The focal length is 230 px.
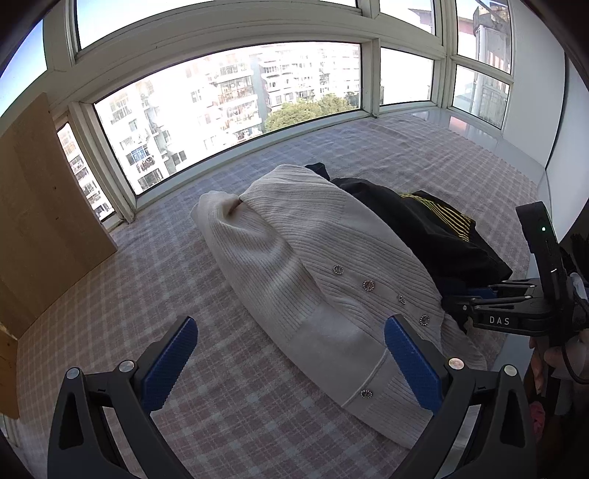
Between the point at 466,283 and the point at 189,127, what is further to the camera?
the point at 189,127

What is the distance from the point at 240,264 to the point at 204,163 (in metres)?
0.40

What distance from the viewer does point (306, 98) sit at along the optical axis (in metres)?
0.59

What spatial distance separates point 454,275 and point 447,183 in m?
0.33

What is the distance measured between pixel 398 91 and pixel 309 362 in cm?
112.6

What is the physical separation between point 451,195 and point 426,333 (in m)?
0.36

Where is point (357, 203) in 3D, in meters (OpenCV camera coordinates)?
(0.075, -0.053, 0.246)

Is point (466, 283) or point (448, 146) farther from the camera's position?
point (448, 146)

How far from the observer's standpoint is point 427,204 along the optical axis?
34.1cm

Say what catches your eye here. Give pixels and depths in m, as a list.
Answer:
- tabletop (257, 423): 0.189 m
- cream ribbed cardigan (317, 265): 0.224 m

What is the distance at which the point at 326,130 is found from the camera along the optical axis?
64.2 centimetres

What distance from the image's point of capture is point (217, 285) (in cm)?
31.1

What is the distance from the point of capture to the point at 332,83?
596 millimetres

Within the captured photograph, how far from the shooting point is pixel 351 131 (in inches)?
24.51

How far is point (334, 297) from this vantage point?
0.21m

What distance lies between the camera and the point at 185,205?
453 millimetres

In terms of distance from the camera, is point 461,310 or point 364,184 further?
point 364,184

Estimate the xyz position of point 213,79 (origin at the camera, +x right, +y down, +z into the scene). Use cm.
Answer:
(-19.0, -41.4, 41.0)
